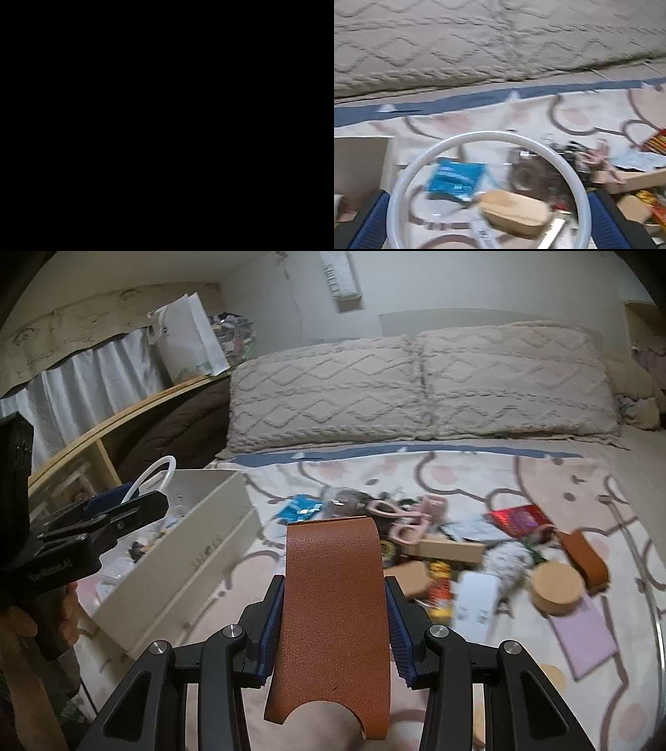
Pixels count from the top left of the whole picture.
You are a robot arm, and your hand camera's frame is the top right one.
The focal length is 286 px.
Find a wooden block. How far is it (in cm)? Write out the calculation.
Location: (513, 209)
Endpoints: (506, 232), (518, 194)
Size in pixels = sqrt((518 - 506)^2 + (232 - 194)^2) = 40 px
Physical size: about 4.8 cm
Distance = focal length * physical size / size in pixels = 286 * 4.8 / 40 = 34.3 cm
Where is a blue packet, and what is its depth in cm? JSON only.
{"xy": [456, 177], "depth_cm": 36.8}
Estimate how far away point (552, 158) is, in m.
0.123
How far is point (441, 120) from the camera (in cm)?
50.1
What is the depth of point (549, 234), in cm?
29.5
